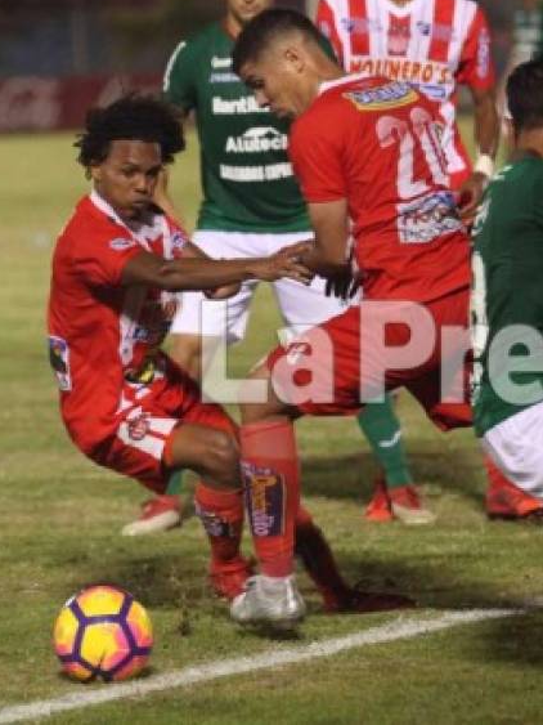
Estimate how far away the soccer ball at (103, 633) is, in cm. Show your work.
Endpoints: (51, 638), (154, 638)
Actual size ≈ 29.1 cm
Size in pixels = 154 - 51 = 103 px
Focal length ≈ 4280 px
Distance = focal length × actual size / size in pixels = 4280 × 29.1 / 103 = 1209.2 cm
